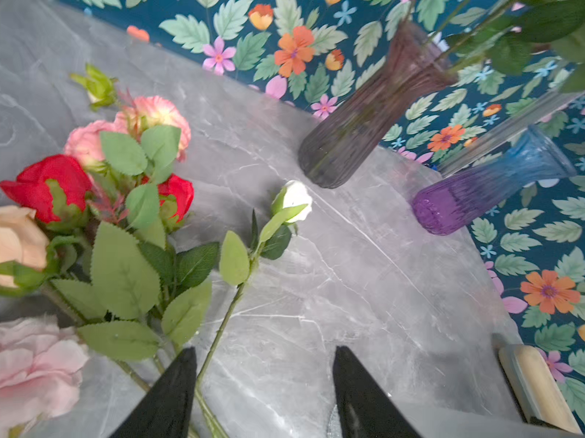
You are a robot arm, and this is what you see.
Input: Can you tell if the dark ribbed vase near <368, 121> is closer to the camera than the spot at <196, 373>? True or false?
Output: False
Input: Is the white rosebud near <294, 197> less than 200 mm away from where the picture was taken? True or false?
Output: False
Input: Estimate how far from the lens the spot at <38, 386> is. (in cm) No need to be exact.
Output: The camera is 13 cm from the spot at <38, 386>.
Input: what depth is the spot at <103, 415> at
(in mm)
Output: 167 mm from the camera.
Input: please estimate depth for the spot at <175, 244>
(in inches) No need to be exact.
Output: Somewhere near 10 in.
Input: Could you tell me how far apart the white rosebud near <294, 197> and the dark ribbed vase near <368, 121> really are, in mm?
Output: About 145 mm apart.
